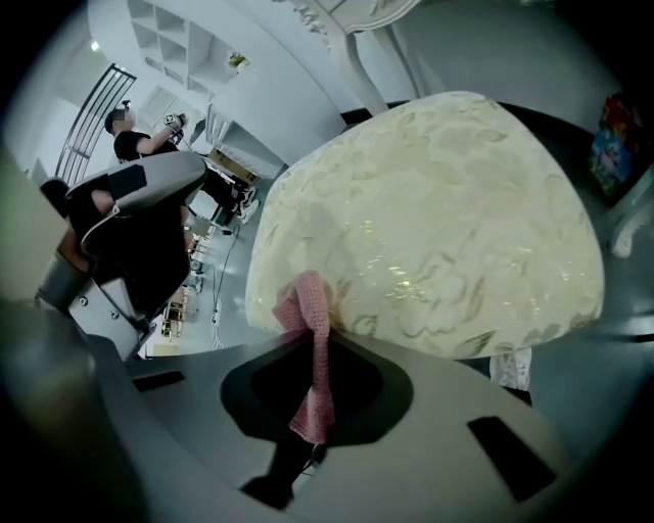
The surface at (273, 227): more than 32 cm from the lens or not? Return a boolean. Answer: false
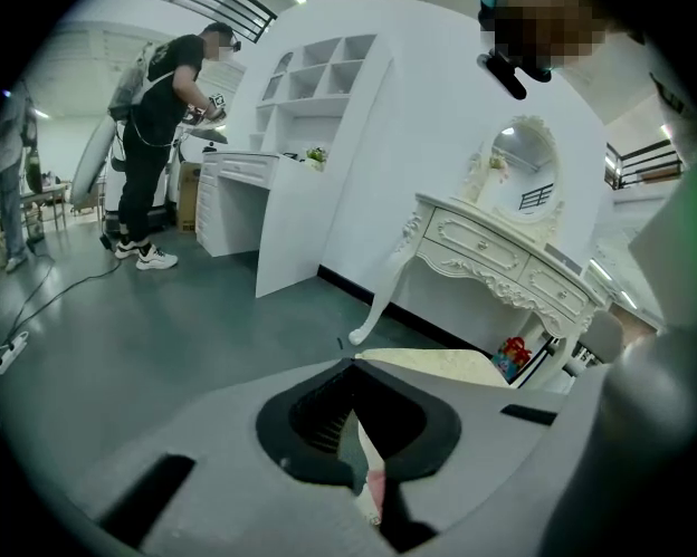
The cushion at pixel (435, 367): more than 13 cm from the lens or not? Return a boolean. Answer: true
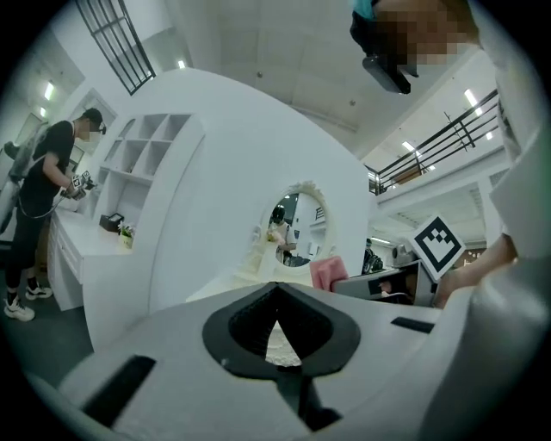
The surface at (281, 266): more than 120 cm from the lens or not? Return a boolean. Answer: false
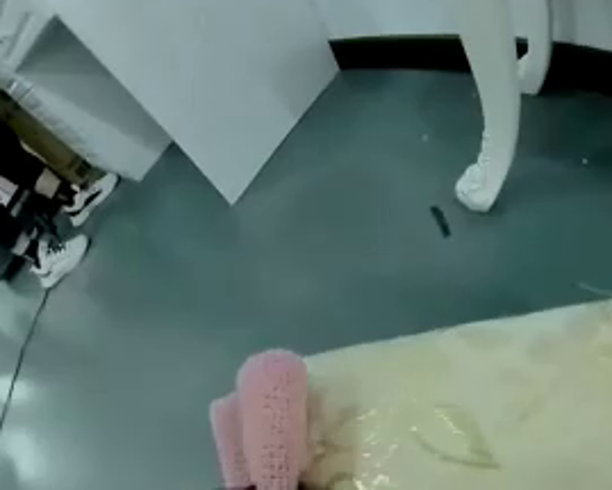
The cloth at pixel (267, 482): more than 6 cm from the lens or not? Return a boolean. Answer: true
